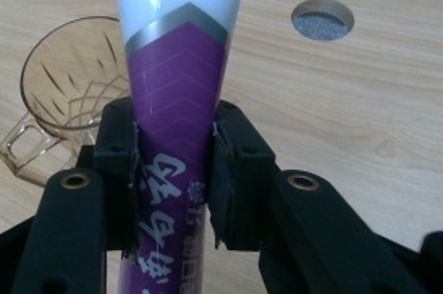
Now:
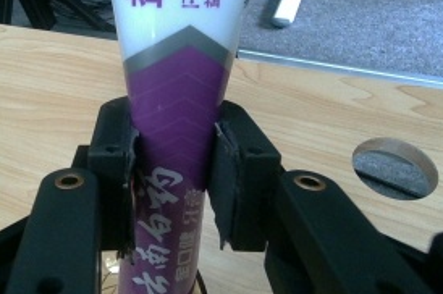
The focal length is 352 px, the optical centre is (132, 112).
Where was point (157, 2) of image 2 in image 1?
moved
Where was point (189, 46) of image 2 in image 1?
moved
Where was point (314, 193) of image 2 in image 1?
on the gripper
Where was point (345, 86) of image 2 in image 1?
out of view
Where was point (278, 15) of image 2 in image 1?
out of view
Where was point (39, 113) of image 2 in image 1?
out of view
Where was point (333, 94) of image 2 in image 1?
out of view
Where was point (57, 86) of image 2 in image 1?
out of view
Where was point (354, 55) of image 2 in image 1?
out of view
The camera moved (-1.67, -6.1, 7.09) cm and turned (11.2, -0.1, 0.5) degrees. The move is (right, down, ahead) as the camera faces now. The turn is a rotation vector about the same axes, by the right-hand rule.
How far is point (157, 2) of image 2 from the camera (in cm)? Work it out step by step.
In image 1: it moved, so can't triangulate
Depth by eye ≈ 7.2 cm
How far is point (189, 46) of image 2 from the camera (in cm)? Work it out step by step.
In image 1: it moved, so can't triangulate
Depth by eye ≈ 7.6 cm
